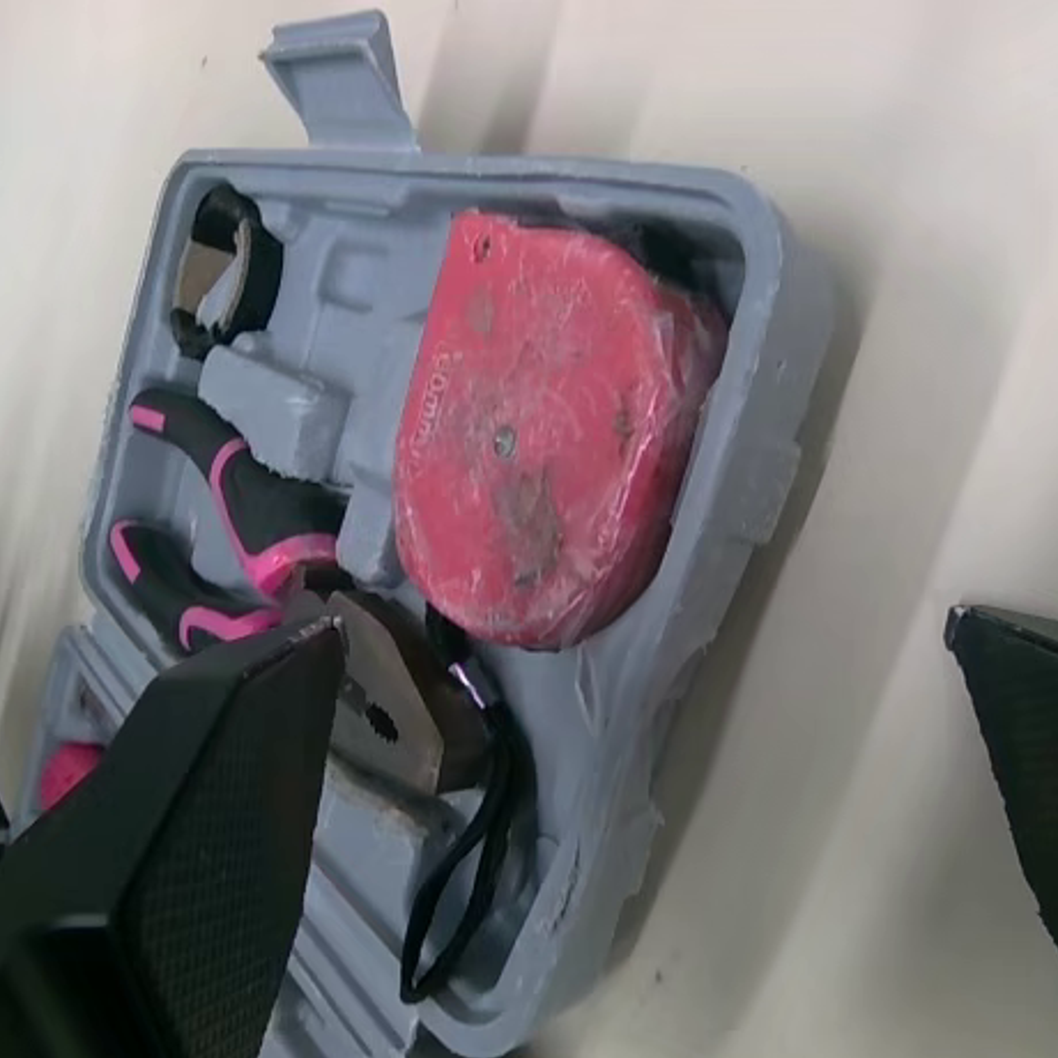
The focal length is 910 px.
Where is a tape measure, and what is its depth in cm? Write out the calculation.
Pixel: (537, 426)
Endpoints: (489, 640), (602, 239)
Apparent size = √((602 − 489)² + (640 − 239)²) = 417 px
Real size ≈ 5.5 cm
Depth = focal length × real size ÷ apparent size = 910 × 5.5 ÷ 417 = 12.0 cm
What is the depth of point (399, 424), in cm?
15.9
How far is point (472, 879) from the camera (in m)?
0.136
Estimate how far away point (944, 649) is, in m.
0.099
